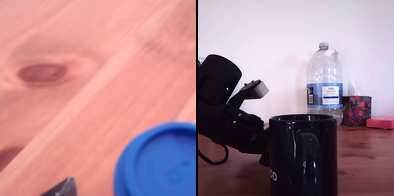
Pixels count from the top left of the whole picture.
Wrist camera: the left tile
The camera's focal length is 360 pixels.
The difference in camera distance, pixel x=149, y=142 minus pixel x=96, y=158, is -4.6 centimetres.
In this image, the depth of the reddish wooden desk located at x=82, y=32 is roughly 19.9 centimetres.
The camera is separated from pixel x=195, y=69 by 17.4 centimetres.
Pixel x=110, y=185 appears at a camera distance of 13.8 centimetres.
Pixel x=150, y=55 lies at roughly 18.3 centimetres from the camera.
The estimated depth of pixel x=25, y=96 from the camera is 17.2 centimetres.
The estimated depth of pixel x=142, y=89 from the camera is 16.9 centimetres.
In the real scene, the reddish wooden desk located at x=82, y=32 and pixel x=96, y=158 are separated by 8.0 centimetres, point to point.
